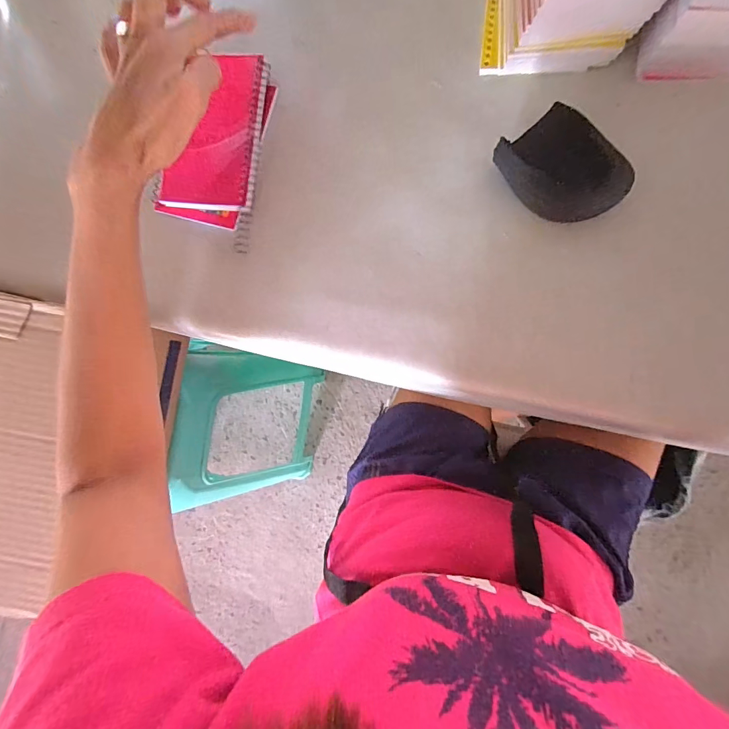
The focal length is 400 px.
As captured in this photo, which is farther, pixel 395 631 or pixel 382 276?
pixel 382 276

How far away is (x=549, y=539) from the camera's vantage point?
39.6cm

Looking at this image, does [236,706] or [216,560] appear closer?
[236,706]

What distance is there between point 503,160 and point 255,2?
274mm

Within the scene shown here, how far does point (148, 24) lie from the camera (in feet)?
0.841

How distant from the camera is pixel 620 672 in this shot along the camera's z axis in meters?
0.222

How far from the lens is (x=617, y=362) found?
0.292 m

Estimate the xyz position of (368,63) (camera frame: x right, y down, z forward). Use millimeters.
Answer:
(4, -255, 339)

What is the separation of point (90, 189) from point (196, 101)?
0.285ft

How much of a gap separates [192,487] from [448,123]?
0.622 metres

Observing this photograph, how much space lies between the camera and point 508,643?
22.9 cm

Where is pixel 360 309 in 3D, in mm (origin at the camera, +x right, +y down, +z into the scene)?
(-4, -45, 325)

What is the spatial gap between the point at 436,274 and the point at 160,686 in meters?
0.292

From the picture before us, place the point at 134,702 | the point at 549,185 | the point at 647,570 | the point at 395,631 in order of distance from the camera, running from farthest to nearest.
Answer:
the point at 647,570 → the point at 549,185 → the point at 395,631 → the point at 134,702

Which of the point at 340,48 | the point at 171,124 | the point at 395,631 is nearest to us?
the point at 395,631

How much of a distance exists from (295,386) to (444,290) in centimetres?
89.5

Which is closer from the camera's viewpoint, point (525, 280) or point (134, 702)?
point (134, 702)

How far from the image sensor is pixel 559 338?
303 millimetres

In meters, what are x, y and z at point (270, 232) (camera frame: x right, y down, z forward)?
(-0.080, -0.112, 0.340)

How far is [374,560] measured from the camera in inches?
15.04

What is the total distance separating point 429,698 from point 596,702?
0.289 ft

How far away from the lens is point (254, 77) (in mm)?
336

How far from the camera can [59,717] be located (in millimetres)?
151
